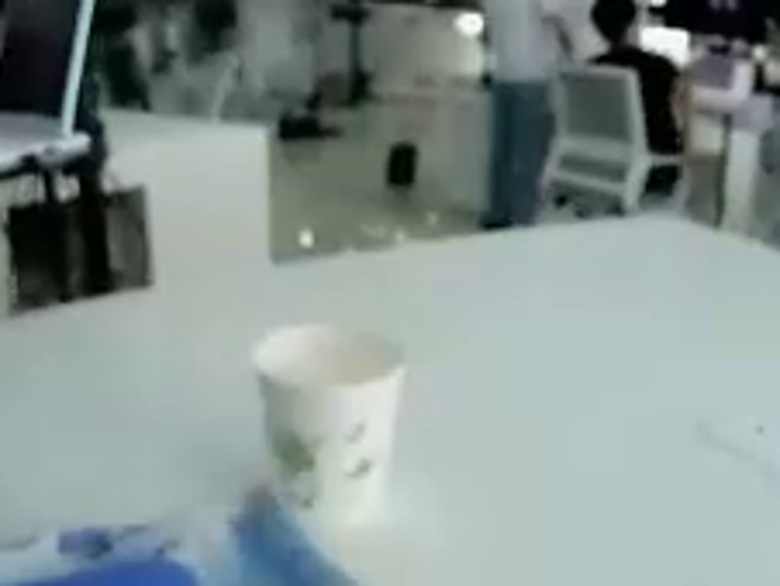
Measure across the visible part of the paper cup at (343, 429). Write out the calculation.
True size ≈ 5.9 cm
Endpoints: (264, 429), (395, 429)
Apparent size = 395 − 264 = 131 px
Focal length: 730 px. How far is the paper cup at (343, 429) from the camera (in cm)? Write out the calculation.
Depth = focal length × true size / apparent size = 730 × 5.9 / 131 = 32.9 cm
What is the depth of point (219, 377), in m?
0.51
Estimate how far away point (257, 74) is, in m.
4.95
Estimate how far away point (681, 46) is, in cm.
281.6
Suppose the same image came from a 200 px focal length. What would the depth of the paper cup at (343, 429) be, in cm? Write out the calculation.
Depth = focal length × true size / apparent size = 200 × 5.9 / 131 = 9.0 cm
